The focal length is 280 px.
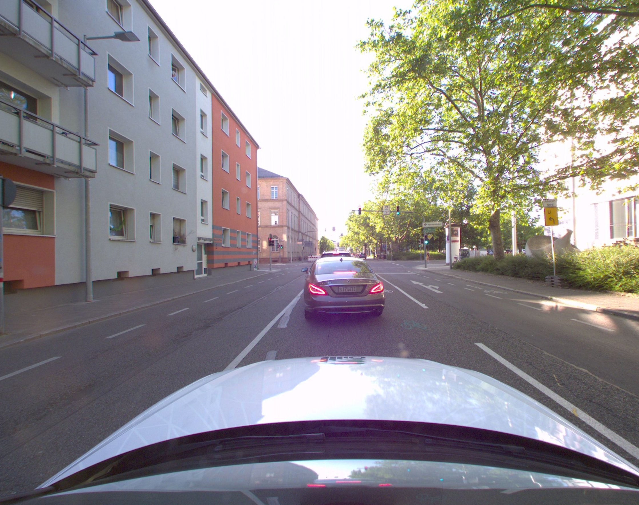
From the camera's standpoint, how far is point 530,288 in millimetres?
10318

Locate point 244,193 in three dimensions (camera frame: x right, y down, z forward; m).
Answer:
(-6.47, -5.15, 24.84)

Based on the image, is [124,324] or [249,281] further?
[249,281]

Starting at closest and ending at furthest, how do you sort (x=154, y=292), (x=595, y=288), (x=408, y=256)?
(x=595, y=288) → (x=154, y=292) → (x=408, y=256)

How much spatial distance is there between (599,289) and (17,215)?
18000mm

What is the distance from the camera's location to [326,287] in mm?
5769

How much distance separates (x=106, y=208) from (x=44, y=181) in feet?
6.91

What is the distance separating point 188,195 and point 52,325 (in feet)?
33.9

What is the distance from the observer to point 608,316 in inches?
240

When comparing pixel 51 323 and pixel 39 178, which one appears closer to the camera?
pixel 51 323

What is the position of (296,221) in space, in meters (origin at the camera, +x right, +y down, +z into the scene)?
(-4.36, -6.01, 54.61)

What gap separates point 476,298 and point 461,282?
18.2 ft

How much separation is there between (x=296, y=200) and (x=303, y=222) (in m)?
9.64

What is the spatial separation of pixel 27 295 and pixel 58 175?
3.45m

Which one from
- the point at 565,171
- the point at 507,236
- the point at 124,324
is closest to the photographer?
the point at 124,324

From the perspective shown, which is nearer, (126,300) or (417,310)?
(417,310)

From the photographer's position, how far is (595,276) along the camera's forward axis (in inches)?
347

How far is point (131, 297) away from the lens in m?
10.8

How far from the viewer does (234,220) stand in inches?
881

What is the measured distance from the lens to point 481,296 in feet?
31.1

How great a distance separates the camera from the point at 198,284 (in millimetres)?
14892

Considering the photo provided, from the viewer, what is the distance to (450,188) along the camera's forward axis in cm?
1979

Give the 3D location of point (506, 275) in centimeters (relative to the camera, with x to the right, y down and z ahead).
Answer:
(1025, 123, 1451)
